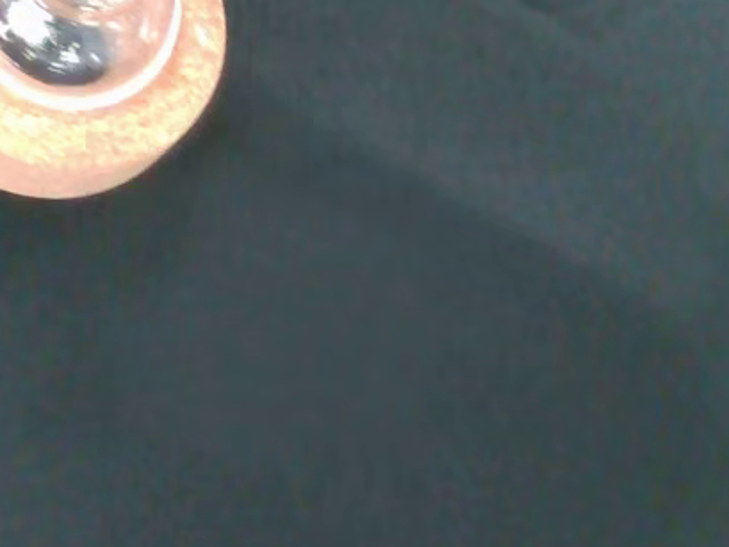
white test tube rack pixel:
no white test tube rack in this image
flask pixel:
[65, 8]
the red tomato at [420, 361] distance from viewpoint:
not in the image
point [241, 465] camera distance:
28.3 centimetres
